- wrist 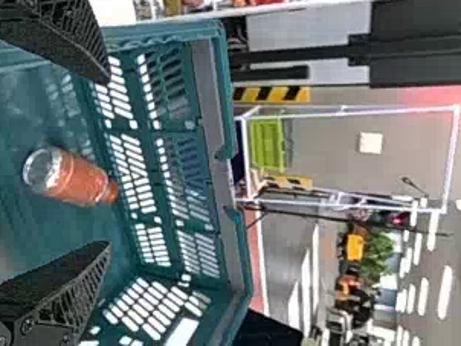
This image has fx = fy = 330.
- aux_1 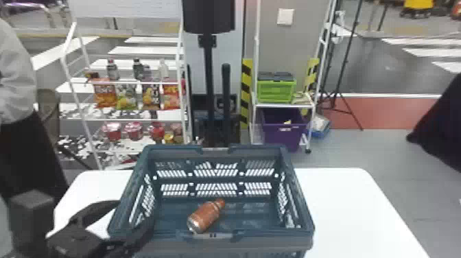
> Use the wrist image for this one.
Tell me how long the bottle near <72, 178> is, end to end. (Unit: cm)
about 13.9 centimetres
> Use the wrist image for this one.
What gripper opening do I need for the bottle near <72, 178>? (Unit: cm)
about 6.4 centimetres
